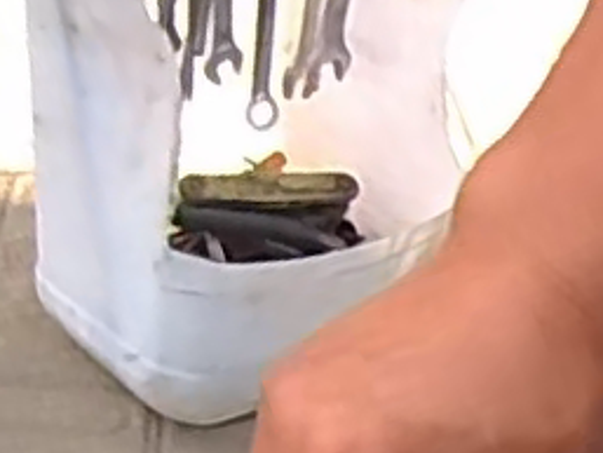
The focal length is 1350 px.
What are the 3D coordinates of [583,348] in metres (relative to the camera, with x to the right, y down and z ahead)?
(0.072, 0.032, 0.360)

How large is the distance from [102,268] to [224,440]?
0.386ft

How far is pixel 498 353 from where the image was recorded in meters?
0.358

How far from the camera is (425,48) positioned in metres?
0.791

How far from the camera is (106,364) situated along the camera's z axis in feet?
2.531

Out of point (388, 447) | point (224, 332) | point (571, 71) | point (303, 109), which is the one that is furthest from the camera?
point (303, 109)

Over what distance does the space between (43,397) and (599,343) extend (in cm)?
47.0

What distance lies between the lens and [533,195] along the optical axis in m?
0.379

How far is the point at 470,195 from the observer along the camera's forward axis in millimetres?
397

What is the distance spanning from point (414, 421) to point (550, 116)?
97 mm

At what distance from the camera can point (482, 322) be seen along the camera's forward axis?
1.196 ft

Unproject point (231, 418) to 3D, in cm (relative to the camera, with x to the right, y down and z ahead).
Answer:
(-3.9, 10.7, 75.2)

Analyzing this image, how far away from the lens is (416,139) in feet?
2.779

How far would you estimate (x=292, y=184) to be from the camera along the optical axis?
2.802ft

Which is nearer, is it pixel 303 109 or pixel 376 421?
pixel 376 421

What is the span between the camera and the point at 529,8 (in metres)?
1.695

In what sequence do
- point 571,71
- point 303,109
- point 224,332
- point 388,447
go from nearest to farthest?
point 388,447 → point 571,71 → point 224,332 → point 303,109

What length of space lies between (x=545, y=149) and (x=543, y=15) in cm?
137.7

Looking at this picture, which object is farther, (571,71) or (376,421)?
(571,71)

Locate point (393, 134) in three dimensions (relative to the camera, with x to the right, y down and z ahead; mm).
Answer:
(56, -57, 854)

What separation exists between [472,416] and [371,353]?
0.109 feet

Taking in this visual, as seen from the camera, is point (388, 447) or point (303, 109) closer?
point (388, 447)

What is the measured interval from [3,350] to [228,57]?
0.224 meters
